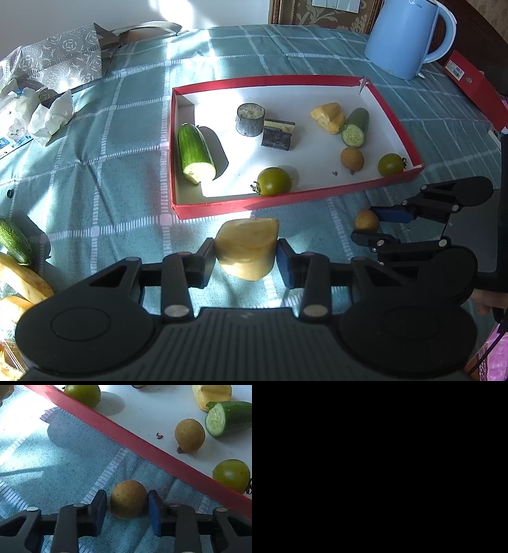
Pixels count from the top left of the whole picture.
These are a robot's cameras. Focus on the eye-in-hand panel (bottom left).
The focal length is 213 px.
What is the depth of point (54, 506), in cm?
16.0
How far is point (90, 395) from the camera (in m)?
0.192
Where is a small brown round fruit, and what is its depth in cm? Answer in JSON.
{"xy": [129, 499], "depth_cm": 14.9}
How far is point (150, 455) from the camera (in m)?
0.178
